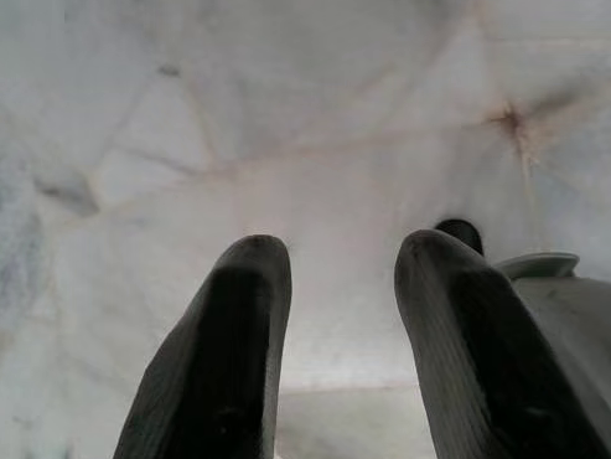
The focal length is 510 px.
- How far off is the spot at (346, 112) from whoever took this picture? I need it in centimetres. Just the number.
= 67.2
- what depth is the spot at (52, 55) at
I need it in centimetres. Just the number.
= 80.6
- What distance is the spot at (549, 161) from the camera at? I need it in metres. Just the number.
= 0.627
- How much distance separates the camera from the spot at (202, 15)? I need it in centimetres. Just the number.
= 71.9
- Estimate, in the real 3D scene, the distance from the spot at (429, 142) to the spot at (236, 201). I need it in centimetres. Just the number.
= 27.0
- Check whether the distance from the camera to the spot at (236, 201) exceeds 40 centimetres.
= Yes
